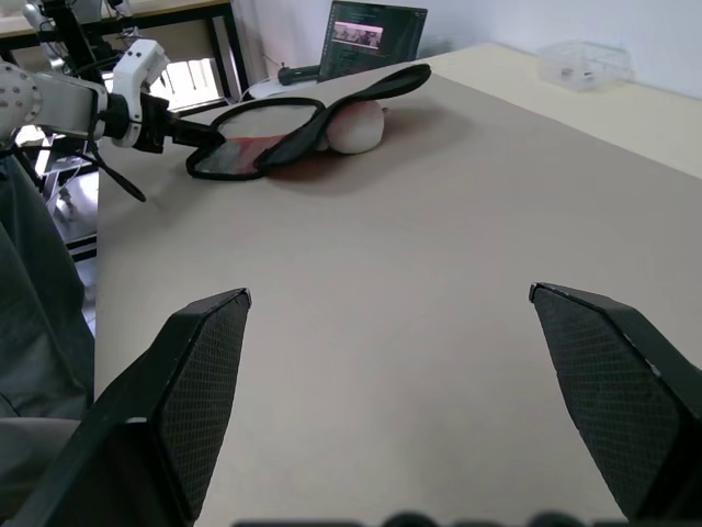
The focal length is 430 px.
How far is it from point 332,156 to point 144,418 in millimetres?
483

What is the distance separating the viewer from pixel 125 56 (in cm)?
46.0

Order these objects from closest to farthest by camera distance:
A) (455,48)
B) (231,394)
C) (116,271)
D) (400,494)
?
(231,394) → (400,494) → (116,271) → (455,48)

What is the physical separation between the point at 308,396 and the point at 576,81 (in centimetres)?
63.9

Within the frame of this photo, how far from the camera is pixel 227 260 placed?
0.387 m

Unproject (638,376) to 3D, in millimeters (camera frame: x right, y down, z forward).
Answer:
(46, 18, 67)

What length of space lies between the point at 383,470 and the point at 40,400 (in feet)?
2.549

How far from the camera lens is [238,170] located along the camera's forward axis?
50.5cm

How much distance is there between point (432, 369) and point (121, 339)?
0.765 ft

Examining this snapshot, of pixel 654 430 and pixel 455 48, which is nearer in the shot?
pixel 654 430

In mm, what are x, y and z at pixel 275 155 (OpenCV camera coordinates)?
(-76, -120, 480)

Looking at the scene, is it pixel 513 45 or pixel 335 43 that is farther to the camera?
pixel 335 43

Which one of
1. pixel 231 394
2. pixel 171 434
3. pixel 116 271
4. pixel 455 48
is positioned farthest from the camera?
pixel 455 48

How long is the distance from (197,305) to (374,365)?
21.0cm

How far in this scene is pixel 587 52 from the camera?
680 millimetres

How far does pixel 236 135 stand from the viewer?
592 millimetres

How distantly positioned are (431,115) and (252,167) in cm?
24.8

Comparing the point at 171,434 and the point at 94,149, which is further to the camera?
the point at 94,149

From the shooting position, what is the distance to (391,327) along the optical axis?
306 mm

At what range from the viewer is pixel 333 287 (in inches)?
13.53

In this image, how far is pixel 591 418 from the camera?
79 mm

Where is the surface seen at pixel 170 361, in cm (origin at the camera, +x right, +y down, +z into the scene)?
(-2.7, 1.5, 6.6)

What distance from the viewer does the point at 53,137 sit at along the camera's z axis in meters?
0.453
